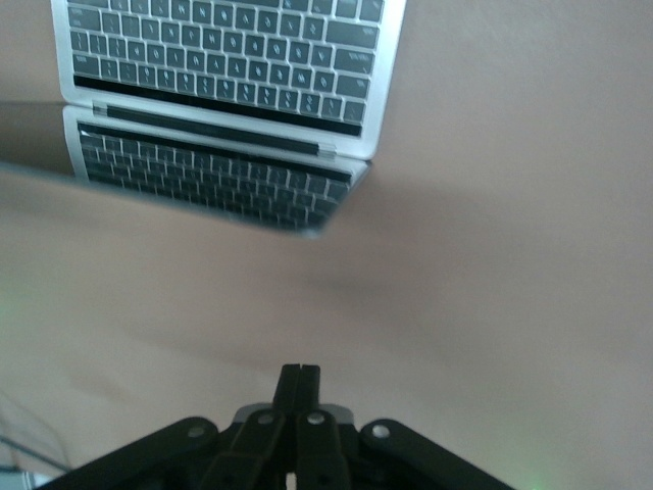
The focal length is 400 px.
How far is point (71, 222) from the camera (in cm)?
42.6
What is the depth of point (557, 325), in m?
0.36
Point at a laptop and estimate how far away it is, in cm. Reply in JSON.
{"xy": [239, 107], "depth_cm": 33.9}
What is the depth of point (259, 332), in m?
0.43
